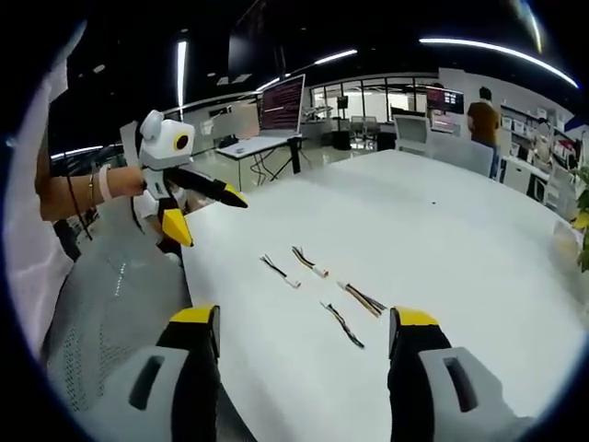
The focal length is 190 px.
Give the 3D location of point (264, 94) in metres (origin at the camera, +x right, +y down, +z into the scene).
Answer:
(-0.174, -0.629, 0.782)

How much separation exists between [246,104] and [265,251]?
567.5 centimetres

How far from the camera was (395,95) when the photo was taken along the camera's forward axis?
4.32 m

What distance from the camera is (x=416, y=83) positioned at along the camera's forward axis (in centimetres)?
365.0

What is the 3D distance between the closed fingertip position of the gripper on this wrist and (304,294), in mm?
144

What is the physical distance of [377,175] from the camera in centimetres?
65.7

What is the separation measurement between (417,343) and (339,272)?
234mm

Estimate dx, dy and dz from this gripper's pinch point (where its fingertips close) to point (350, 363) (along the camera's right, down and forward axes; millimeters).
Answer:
(43, 98, 41)

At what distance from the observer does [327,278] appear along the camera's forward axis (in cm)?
28.5

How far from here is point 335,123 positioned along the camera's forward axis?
5.04 m

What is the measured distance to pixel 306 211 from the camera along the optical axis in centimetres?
47.7

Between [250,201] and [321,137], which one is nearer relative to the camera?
[250,201]

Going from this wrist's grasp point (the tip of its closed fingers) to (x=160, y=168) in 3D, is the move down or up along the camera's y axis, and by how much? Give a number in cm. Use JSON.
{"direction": "up", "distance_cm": 13.4}

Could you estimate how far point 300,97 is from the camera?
58.9 cm

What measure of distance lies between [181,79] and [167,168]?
4.67 m

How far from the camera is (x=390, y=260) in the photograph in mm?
297

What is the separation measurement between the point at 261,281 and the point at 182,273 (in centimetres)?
17.5

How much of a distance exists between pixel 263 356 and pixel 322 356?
0.07m

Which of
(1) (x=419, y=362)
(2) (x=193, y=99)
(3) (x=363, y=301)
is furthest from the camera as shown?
(2) (x=193, y=99)

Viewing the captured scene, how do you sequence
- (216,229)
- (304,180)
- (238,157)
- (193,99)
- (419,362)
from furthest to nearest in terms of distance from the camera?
(193,99) > (304,180) > (238,157) > (216,229) > (419,362)

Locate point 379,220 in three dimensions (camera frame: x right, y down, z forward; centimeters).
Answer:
(17.4, -0.7, 40.4)

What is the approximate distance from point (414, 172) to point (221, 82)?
5.43 metres

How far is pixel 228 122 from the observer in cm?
456.4

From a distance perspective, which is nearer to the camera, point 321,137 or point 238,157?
point 238,157

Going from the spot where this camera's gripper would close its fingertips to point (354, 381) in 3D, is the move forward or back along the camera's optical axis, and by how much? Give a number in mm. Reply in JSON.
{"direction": "forward", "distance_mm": 20}

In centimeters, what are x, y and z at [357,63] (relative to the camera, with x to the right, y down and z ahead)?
(161.8, -453.7, 394.5)

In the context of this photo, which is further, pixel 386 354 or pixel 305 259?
pixel 305 259
